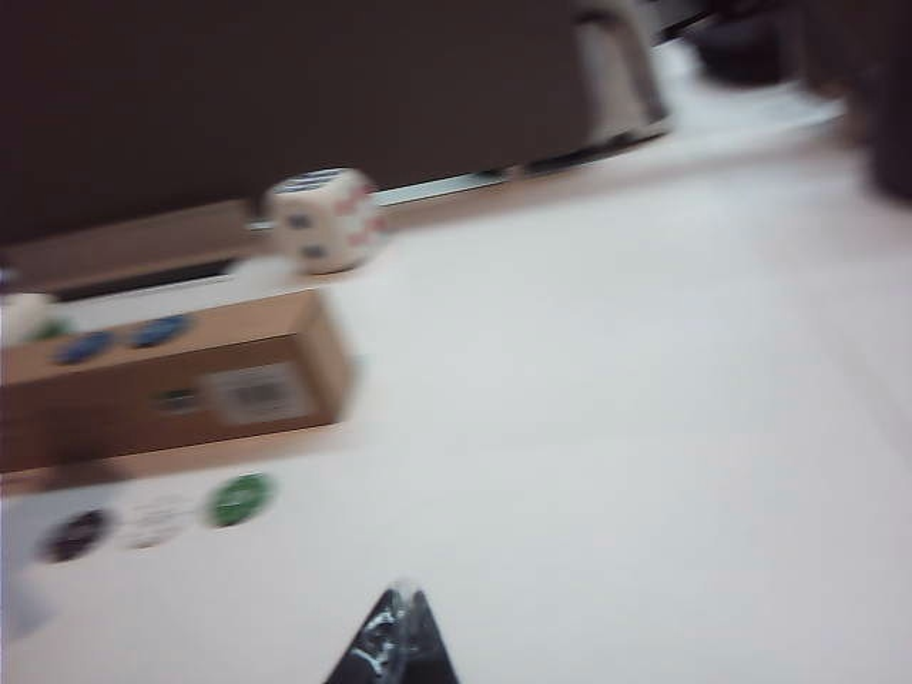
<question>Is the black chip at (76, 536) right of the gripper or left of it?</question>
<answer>I'd say left.</answer>
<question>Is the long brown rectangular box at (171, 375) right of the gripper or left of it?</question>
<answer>I'd say left.</answer>
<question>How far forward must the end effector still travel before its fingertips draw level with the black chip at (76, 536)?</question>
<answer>Roughly 19.6 cm.</answer>
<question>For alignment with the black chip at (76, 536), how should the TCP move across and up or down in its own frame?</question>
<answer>To center the black chip at (76, 536) on the tool axis, the gripper moves 22.1 cm to the left and 21.4 cm down.</answer>
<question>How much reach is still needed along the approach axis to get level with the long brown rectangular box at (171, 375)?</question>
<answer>The long brown rectangular box at (171, 375) is 26.8 cm ahead.</answer>
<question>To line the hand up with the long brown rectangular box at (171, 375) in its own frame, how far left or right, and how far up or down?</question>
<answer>Aligning the claw with the long brown rectangular box at (171, 375) in the tool frame takes 17.9 cm to the left and 14.9 cm down.</answer>
